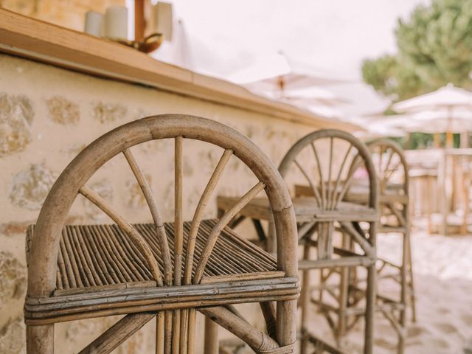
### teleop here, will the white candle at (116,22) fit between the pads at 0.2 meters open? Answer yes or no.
Yes.

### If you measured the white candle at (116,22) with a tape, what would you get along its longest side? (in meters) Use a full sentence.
From one end to the other, the white candle at (116,22) is roughly 0.14 meters.

